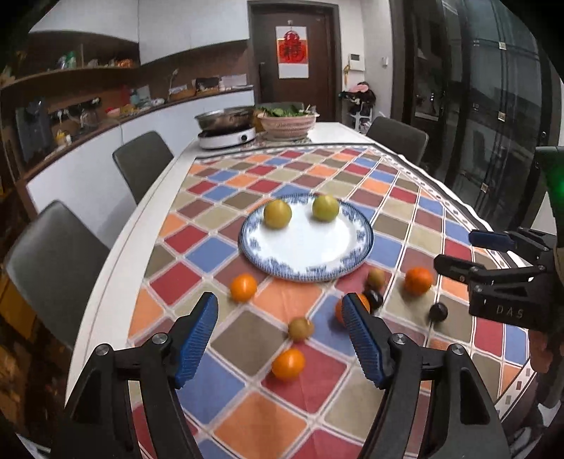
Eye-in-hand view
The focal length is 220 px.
Question: Does the orange fruit at x=288, y=364 fall short of being as far from the camera as the yellow fruit at x=277, y=214?
Answer: yes

Question: If y coordinates were measured upward from the bottom edge of the photo, which of the yellow fruit at x=277, y=214 or the orange fruit at x=288, y=364 would have the larger y?
Answer: the yellow fruit

